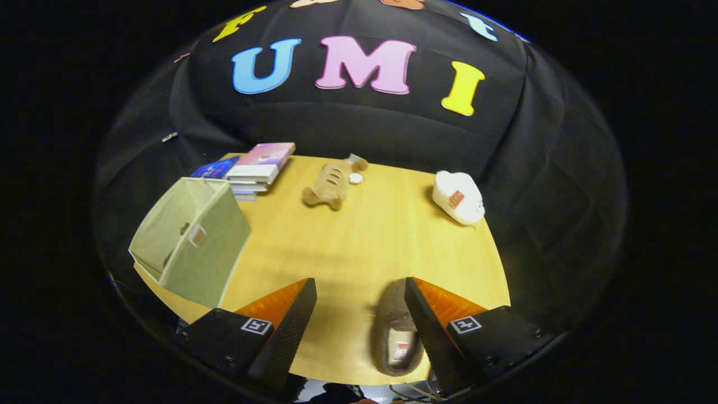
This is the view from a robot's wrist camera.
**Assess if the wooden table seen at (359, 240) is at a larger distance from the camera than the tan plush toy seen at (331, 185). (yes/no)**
No.

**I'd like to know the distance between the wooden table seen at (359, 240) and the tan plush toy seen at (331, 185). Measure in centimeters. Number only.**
18.7

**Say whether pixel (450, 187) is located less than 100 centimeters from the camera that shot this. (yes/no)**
Yes.

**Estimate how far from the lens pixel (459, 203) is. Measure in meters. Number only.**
0.428

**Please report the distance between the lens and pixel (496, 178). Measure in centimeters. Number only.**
77.0

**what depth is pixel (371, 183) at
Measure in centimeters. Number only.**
61.3

